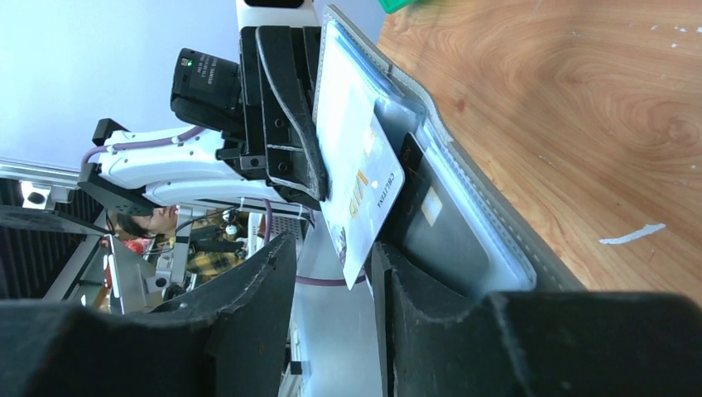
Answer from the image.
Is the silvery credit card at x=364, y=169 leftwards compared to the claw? No.
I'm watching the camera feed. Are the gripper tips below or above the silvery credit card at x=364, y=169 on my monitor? Below.
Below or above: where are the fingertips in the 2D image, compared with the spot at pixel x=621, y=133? Below.
